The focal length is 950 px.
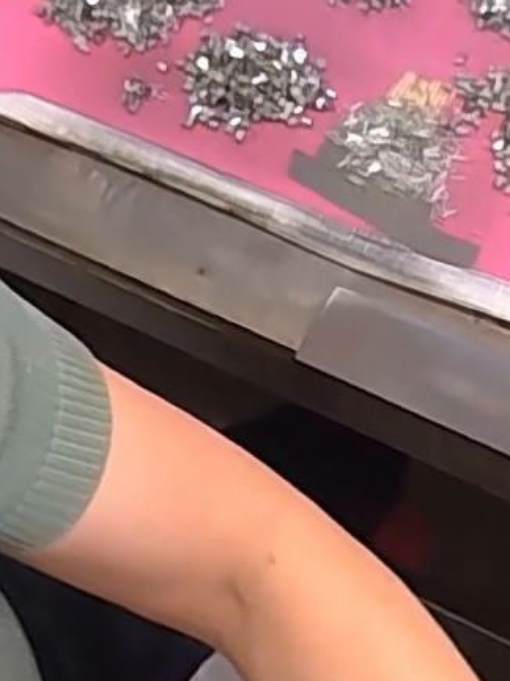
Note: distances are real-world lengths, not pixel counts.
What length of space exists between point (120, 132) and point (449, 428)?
0.850 feet

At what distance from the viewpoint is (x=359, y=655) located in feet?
1.111

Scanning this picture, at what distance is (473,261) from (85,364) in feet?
0.798

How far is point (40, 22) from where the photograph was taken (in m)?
0.620

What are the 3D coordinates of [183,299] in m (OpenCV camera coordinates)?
(-0.038, -0.022, 0.524)

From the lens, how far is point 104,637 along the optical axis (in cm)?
58.7

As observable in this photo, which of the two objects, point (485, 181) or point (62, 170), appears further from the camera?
point (62, 170)

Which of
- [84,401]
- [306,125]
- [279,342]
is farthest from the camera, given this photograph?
[306,125]

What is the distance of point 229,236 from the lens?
0.537 metres

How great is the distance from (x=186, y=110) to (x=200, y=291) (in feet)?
0.394

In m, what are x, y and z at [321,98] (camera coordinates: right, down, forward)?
(0.040, -0.141, 0.558)

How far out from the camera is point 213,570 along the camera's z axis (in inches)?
14.11

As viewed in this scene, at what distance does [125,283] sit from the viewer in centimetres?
54.2

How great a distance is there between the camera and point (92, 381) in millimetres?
331

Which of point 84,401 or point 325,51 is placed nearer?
point 84,401

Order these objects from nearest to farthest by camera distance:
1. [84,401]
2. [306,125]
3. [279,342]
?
1. [84,401]
2. [279,342]
3. [306,125]

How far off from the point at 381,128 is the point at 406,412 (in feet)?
0.571

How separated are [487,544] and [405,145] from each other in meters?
0.443

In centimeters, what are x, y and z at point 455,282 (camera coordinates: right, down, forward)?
(10.5, -3.0, 49.3)

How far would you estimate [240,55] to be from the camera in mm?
575

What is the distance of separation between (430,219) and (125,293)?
0.578ft

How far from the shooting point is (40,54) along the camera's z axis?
2.003ft

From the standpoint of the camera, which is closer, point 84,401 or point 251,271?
point 84,401
